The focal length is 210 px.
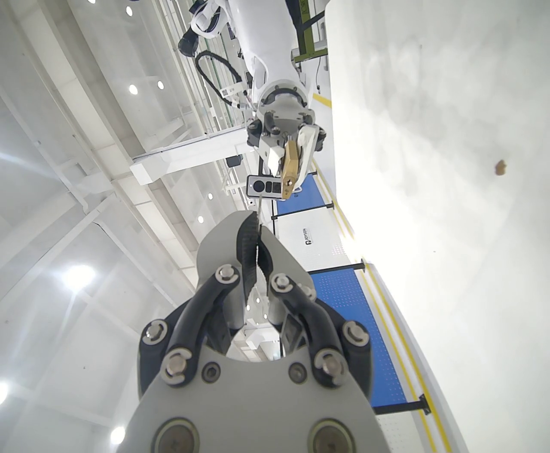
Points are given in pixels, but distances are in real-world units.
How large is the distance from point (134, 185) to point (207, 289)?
3.870m

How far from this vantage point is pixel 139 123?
12.302 ft

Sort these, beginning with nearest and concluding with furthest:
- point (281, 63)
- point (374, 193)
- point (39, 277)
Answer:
point (281, 63)
point (374, 193)
point (39, 277)

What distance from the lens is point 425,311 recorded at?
1.077 feet

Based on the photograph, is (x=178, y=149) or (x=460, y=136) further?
(x=178, y=149)

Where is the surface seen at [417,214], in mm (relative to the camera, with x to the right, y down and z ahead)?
(245, -23, 311)

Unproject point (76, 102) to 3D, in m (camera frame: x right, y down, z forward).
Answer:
(-2.470, -1.703, 2.562)

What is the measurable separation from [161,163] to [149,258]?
1.677 m

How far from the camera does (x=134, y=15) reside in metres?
3.419

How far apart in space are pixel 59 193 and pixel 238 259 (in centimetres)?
338.6

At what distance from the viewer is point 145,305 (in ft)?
10.992

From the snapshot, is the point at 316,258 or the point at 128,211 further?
the point at 128,211

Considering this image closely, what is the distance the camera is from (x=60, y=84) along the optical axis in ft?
7.917

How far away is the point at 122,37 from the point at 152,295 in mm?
4499

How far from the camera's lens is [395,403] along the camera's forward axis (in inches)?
60.27

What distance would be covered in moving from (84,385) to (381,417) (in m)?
3.181

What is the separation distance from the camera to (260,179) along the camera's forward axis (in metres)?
0.316

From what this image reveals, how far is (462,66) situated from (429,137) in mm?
86

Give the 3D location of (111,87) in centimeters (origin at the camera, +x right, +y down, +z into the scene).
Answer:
(-246.0, -234.4, 319.7)

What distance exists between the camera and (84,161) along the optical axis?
276.7 centimetres

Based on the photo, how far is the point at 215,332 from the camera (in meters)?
0.079

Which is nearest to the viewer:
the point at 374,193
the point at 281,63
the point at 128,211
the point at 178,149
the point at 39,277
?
the point at 281,63

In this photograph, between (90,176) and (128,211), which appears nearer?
(90,176)
